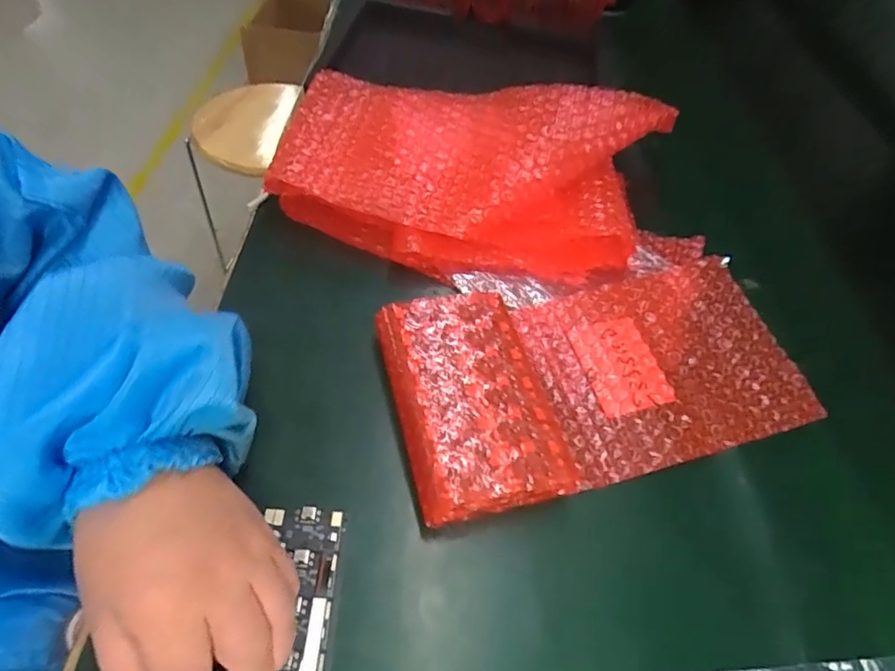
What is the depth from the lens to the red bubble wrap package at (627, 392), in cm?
34.7
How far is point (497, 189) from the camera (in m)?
0.384
